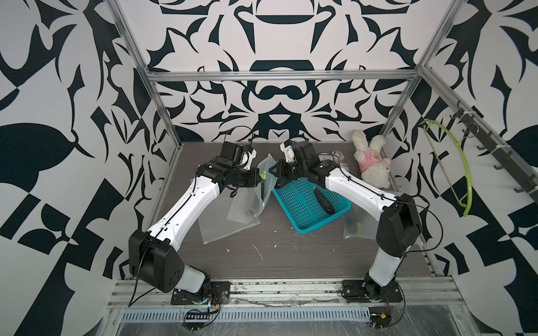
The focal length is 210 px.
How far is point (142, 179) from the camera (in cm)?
94.0
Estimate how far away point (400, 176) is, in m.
1.091
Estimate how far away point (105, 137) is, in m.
0.723
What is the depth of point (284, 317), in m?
0.712
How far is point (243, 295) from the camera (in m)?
0.756
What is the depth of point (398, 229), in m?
0.469
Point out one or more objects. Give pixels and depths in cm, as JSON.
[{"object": "white plush bunny pink shirt", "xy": [373, 166], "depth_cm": 100.9}, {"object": "green plastic hanger", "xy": [466, 201], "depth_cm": 67.6}, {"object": "dark eggplant five", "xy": [327, 205], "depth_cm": 93.1}, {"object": "aluminium frame rail front", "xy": [442, 294], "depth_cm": 76.4}]
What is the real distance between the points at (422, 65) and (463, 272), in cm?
81.2
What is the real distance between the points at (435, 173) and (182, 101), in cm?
118.0
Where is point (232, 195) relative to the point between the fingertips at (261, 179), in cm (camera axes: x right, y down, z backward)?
-8.7, 4.2, 12.4
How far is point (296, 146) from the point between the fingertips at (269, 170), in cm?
21.0
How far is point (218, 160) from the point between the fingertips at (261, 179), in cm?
22.8
